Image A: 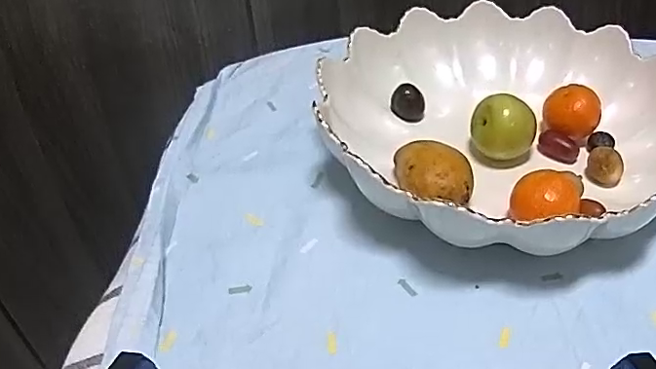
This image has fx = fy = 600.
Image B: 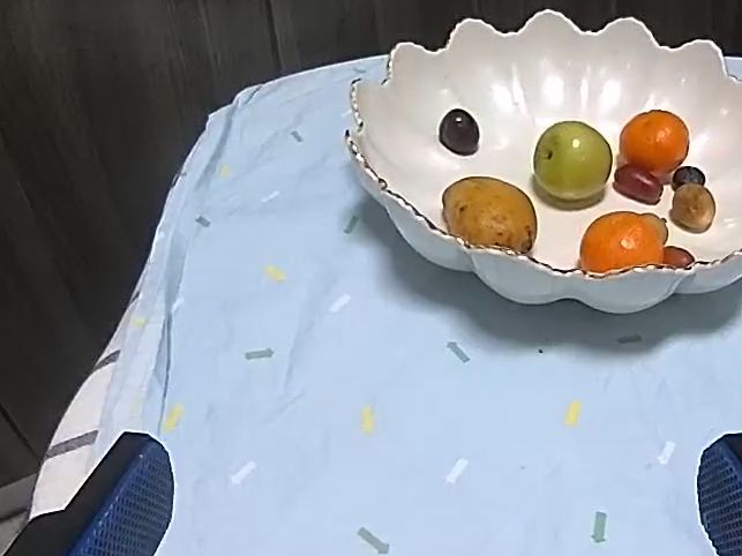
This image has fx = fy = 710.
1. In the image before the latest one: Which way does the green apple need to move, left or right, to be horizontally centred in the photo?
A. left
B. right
A. left
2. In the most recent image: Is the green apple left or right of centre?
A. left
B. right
B. right
